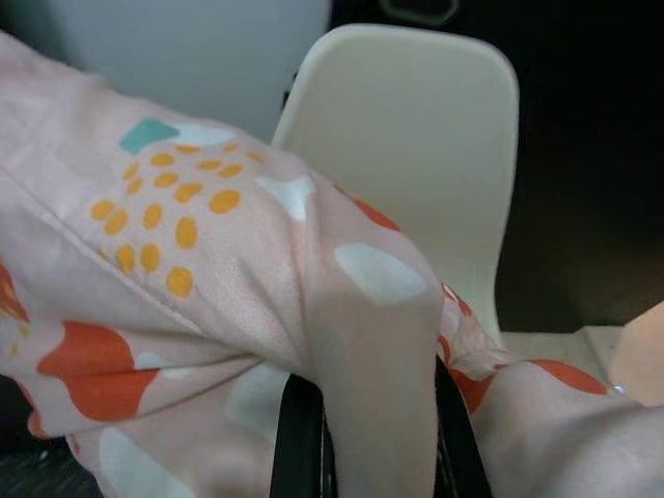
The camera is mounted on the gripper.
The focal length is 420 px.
Operator: From this vantage point, how far off is the spot at pixel x=257, y=301?
A. 22 millimeters B. 42 millimeters C. 80 millimeters
Robot: C
Operator: From this vantage point, how far off is the spot at pixel x=169, y=204?
A. 101 millimeters B. 14 millimeters C. 52 millimeters D. 27 millimeters
Robot: A
Operator: From this vantage point, how far off is the spot at pixel x=407, y=114?
A. 195 millimeters B. 842 millimeters C. 405 millimeters
Robot: C
Operator: From this vantage point, how far off is the spot at pixel x=181, y=394?
A. 52 millimeters B. 12 millimeters C. 25 millimeters D. 108 millimeters
Robot: D
Operator: From this vantage point, how far off is the spot at pixel x=344, y=255?
A. 74 millimeters B. 147 millimeters C. 19 millimeters D. 37 millimeters
Robot: A
Operator: From this vantage point, how far off is the spot at pixel x=529, y=459?
A. 81 millimeters B. 15 millimeters C. 26 millimeters D. 46 millimeters
Robot: A
